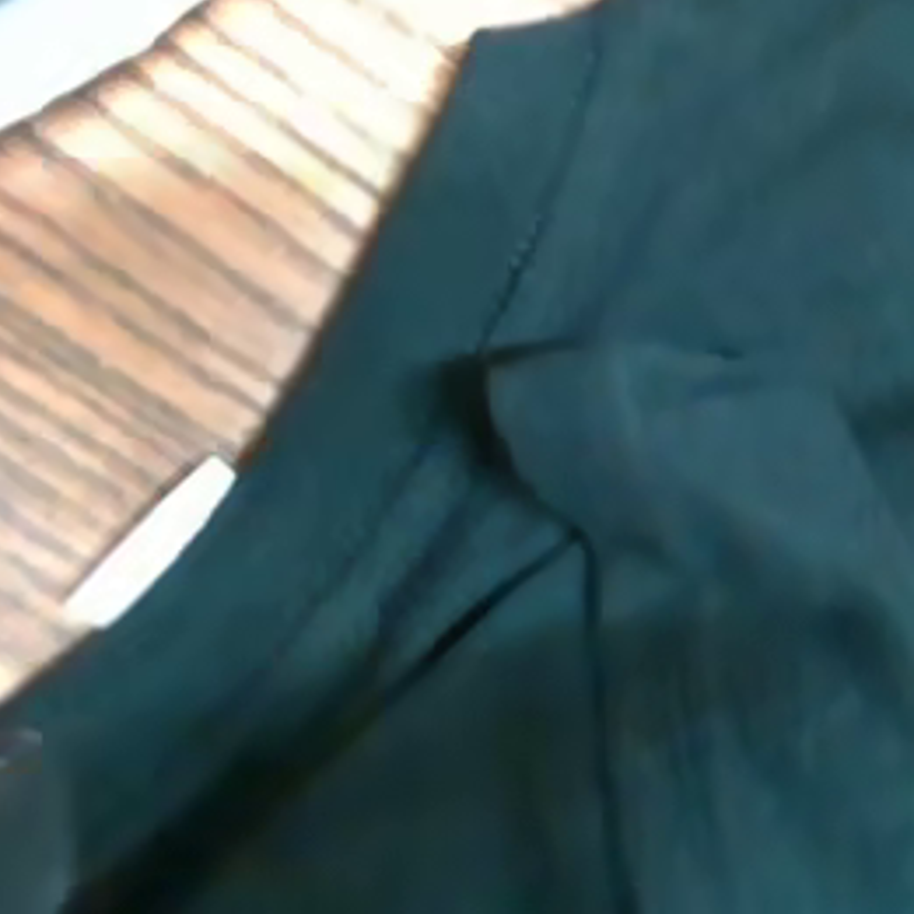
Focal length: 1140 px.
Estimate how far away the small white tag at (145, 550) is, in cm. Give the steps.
Real span ≈ 2.9 cm
Edges: (69, 627), (229, 466)
Span in the image = √((229 − 69)² + (627 − 466)²) = 227 px
Distance = focal length × real span ÷ span in the image = 1140 × 2.9 ÷ 227 = 14.6 cm
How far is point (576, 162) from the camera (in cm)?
17.4
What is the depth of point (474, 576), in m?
0.163
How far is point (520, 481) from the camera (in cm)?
16.6
